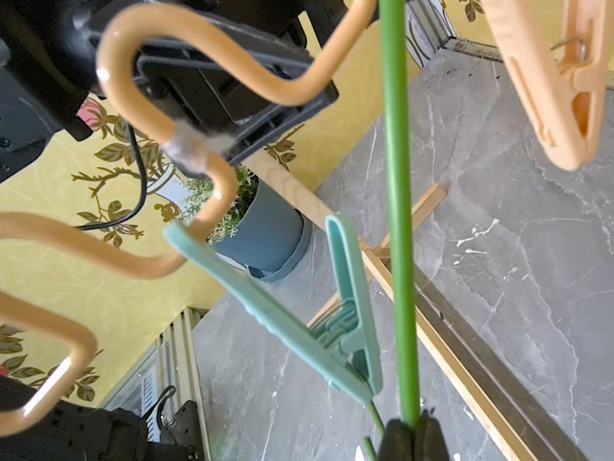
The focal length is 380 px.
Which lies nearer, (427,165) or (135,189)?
(427,165)

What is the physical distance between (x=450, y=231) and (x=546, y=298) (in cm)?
15.5

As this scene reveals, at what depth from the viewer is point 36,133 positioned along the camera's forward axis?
0.234 m

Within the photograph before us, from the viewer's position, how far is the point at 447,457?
0.246 feet

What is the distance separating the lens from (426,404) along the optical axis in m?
0.395

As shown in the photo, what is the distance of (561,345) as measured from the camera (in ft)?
1.050

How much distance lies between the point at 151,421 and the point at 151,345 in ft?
0.585

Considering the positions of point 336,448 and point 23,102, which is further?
point 336,448

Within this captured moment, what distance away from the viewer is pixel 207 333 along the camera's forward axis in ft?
2.514

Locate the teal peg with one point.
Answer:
[344,339]

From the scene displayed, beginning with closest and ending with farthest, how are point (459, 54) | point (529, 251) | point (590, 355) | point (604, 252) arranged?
point (590, 355), point (604, 252), point (529, 251), point (459, 54)

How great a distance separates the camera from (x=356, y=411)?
452 millimetres

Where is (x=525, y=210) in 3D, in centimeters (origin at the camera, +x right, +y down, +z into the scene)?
(26.4, -2.3, 41.4)

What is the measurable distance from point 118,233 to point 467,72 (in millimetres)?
667

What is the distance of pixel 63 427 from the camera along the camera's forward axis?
1.630 ft

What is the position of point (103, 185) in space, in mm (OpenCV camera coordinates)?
(-317, -70, 729)

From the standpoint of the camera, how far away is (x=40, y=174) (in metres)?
0.698

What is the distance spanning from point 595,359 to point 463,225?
216mm
